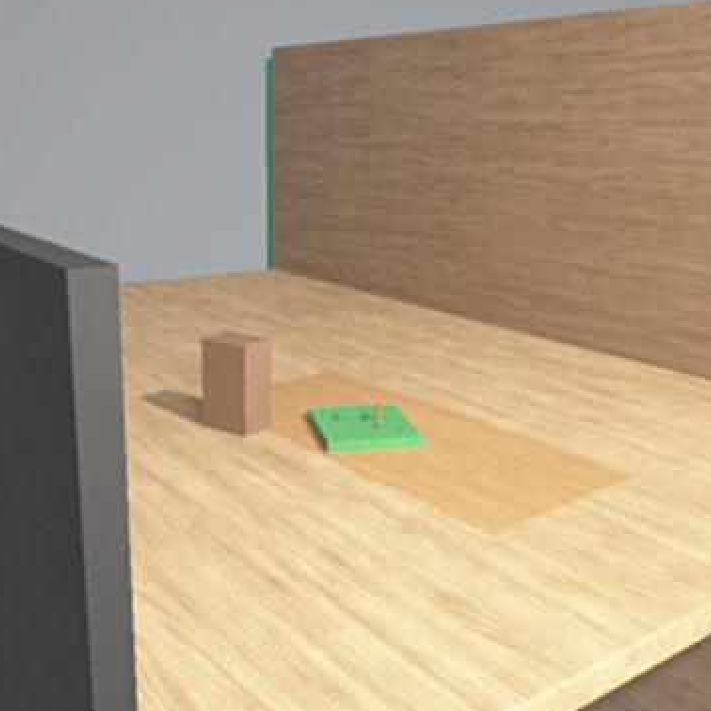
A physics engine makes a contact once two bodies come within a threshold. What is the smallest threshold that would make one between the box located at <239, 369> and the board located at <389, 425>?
about 5.2 cm
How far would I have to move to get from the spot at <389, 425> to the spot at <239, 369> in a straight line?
about 19.5 cm
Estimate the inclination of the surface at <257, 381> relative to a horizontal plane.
about 90 degrees
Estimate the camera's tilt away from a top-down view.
about 75 degrees
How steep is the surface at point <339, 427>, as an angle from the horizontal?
about 2 degrees
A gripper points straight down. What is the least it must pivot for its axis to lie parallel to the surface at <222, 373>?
about 0 degrees
